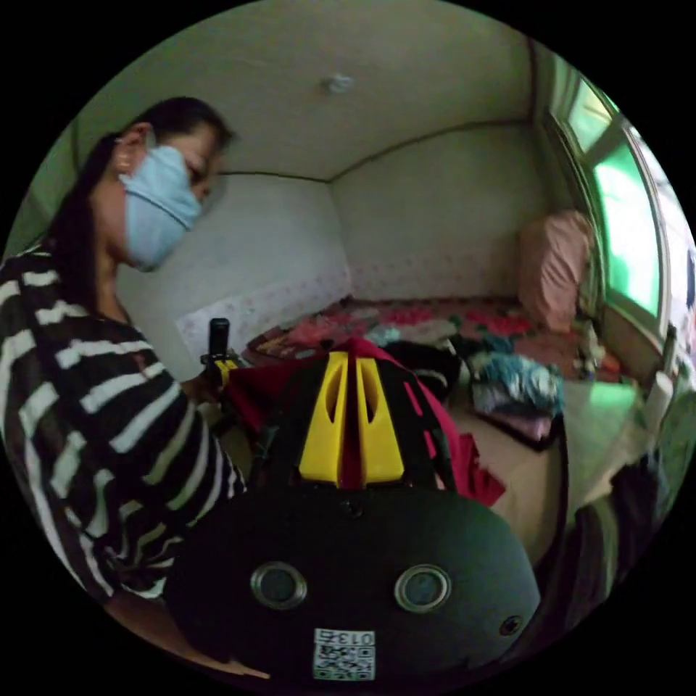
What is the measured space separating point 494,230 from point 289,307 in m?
2.347

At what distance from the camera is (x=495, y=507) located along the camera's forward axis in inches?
13.09

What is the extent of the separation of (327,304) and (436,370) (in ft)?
7.034

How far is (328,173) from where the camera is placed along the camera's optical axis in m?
1.991

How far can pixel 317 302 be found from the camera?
251.9 centimetres

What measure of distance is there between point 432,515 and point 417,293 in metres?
2.549

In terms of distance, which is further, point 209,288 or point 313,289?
point 313,289

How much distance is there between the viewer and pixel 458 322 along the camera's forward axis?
145.6cm

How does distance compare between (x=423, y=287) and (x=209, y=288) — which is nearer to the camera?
(x=209, y=288)

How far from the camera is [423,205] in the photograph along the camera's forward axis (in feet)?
5.920

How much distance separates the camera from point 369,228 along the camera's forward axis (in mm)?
2312

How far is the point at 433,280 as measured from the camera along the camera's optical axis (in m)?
2.152

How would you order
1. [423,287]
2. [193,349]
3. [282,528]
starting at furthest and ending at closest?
[423,287] → [193,349] → [282,528]

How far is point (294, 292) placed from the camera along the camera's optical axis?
2.280 metres

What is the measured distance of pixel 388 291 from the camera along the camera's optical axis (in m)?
2.559

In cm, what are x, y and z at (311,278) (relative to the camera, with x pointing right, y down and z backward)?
(-48.0, -91.3, -239.9)

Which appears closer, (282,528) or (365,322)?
(282,528)

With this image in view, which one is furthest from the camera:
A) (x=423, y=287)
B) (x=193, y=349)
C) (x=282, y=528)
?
(x=423, y=287)

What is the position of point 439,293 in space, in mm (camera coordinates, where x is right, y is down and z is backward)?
(1028, -681, -2178)

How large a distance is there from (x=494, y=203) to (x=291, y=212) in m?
2.185

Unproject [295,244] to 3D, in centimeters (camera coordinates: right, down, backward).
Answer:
(-64.2, -126.4, -215.3)

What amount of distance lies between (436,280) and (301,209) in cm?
181.4

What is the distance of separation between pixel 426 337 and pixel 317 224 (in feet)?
6.676
